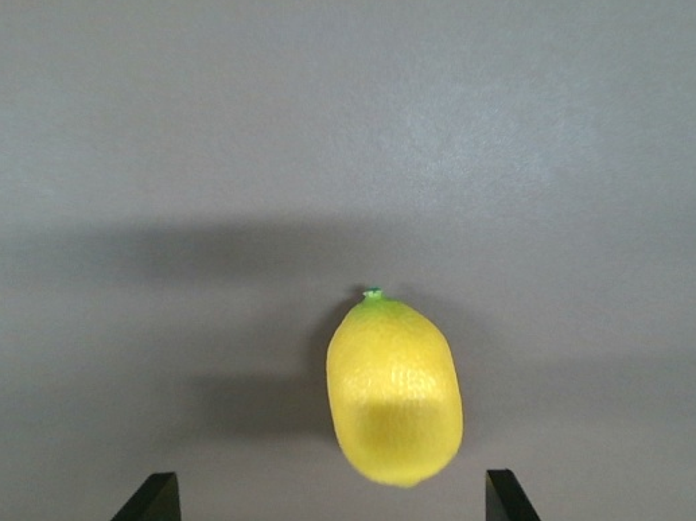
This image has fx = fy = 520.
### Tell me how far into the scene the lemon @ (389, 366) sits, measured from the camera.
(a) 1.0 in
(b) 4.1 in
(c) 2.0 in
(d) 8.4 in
d

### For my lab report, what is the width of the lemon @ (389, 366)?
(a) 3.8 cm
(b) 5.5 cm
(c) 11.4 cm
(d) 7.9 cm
b

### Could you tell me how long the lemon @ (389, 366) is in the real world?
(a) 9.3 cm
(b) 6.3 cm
a

